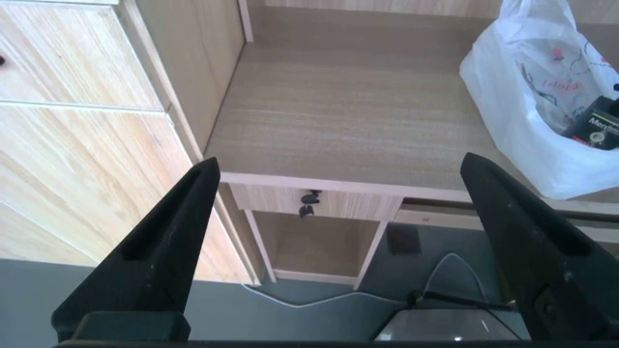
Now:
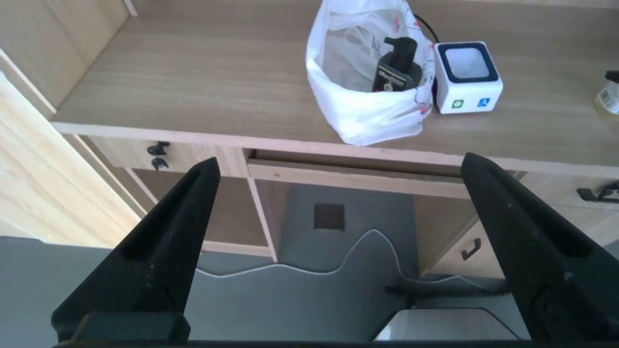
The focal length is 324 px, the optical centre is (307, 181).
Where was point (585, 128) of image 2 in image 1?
out of view
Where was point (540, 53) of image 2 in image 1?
out of view
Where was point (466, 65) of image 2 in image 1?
out of view
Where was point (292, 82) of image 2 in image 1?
[451, 121]
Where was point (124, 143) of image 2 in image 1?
[269, 189]
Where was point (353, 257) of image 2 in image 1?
[435, 284]
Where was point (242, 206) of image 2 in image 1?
[321, 232]
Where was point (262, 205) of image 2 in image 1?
[377, 242]
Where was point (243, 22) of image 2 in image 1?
[370, 49]
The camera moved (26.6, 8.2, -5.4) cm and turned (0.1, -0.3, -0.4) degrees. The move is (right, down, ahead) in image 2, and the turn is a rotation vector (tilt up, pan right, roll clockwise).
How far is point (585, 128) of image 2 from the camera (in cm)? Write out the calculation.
In image 1: out of view, so can't triangulate
Estimated depth ≈ 52.6 cm
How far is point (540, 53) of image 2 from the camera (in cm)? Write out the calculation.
In image 1: out of view, so can't triangulate
Estimated depth ≈ 63.5 cm
